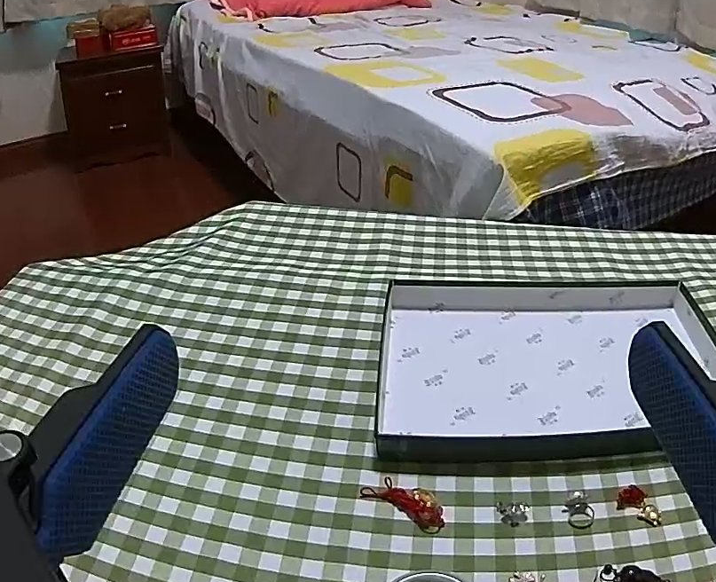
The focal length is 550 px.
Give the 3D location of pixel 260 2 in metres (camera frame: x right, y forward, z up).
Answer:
(-0.422, 1.987, 1.155)

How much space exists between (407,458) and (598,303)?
0.288 meters

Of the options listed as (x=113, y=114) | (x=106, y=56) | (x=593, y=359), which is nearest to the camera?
(x=593, y=359)

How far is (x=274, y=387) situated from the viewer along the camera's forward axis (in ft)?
1.624

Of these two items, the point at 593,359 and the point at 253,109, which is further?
the point at 253,109

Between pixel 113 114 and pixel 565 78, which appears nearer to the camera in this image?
pixel 565 78

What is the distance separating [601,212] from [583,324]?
426 mm

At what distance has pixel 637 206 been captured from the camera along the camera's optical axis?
1002 millimetres

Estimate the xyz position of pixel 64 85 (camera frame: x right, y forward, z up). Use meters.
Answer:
(-1.207, 1.867, 0.757)

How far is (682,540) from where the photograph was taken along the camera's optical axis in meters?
0.330

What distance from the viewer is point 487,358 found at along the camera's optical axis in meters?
0.516

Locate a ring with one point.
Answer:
[578, 516]

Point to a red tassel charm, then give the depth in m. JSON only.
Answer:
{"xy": [405, 501], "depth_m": 0.382}

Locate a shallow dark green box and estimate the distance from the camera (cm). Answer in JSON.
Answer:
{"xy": [497, 448], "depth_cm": 40.3}

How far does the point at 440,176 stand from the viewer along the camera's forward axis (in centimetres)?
86.9

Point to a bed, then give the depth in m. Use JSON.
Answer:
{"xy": [477, 102], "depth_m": 0.964}

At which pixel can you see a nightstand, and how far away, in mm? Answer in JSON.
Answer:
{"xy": [112, 110], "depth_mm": 2027}

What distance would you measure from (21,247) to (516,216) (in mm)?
1609

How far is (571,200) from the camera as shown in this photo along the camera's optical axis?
861 millimetres

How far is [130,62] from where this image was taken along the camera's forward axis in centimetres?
195.4

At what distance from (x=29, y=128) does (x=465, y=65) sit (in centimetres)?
207.4

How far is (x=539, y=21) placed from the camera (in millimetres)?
1927
